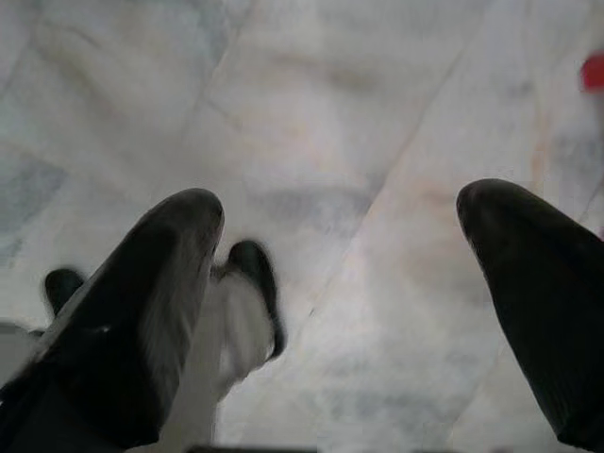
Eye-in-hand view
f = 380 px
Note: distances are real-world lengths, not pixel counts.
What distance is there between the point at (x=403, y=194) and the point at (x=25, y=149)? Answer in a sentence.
The actual distance between the point at (x=403, y=194) and the point at (x=25, y=149) is close to 60.2 centimeters.
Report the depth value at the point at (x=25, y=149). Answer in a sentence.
The depth of the point at (x=25, y=149) is 59.1 centimeters.
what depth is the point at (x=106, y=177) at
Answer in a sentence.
The estimated depth of the point at (x=106, y=177) from the camera is 59.7 centimeters.
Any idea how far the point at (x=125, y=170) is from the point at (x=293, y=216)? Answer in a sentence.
Taking depth into account, the point at (x=125, y=170) and the point at (x=293, y=216) are 27.7 centimeters apart.
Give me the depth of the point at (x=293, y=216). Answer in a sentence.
From the lens, the point at (x=293, y=216) is about 61.3 centimeters away.
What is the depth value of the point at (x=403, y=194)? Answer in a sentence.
The scene depth at the point at (x=403, y=194) is 61.4 centimeters.
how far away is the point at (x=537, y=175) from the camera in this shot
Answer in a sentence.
The point at (x=537, y=175) sits 62.2 centimeters from the camera.
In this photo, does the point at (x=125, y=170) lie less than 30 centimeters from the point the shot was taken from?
Nope
